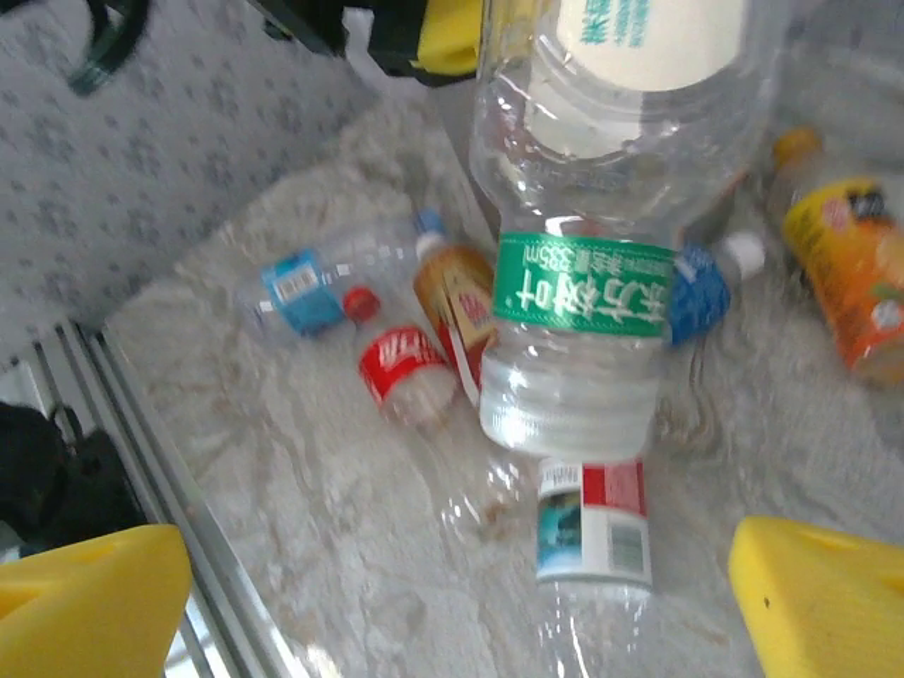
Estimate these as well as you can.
In the left-right direction, how far is the orange drink bottle at x=848, y=270 from the fingers?
a. right by 0.246 metres b. left by 0.246 metres
a
With 0.3 metres more along my pointing direction, would I still be short of the orange drink bottle at x=848, y=270?
a. No b. Yes
a
